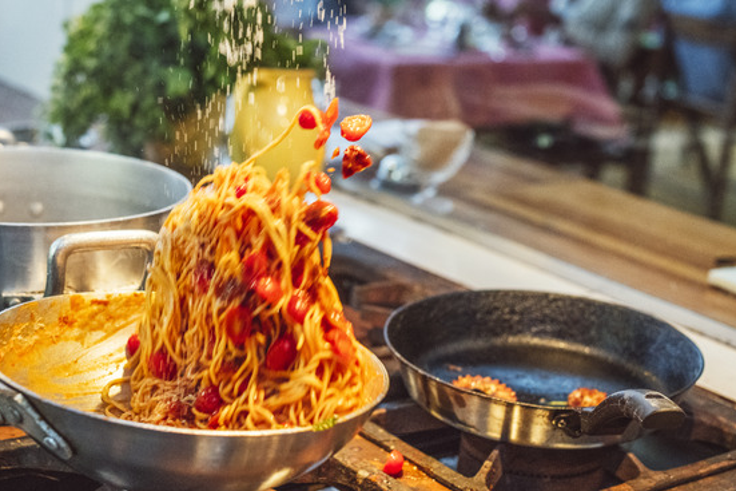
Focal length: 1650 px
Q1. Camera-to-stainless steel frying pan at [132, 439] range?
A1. approx. 114 cm

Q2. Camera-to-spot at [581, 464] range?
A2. approx. 143 cm

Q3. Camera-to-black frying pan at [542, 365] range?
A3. approx. 160 cm

